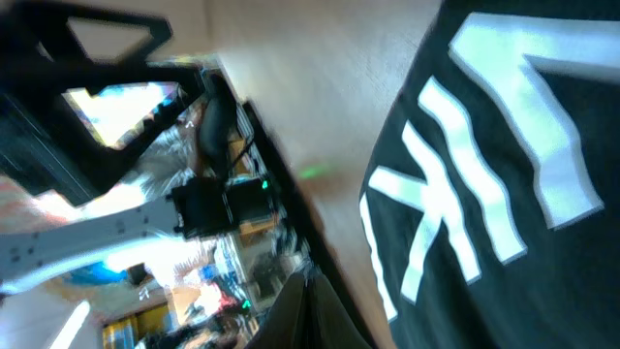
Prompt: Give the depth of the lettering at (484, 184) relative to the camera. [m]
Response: ~0.13 meters

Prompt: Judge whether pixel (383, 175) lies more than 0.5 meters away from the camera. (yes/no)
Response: No

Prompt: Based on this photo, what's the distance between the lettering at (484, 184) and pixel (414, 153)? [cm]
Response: ~5 centimeters

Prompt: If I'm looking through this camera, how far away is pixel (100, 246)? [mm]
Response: ~381 millimeters

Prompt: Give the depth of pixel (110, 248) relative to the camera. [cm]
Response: ~39 centimeters

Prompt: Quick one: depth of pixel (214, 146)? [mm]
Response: ~1624 millimeters

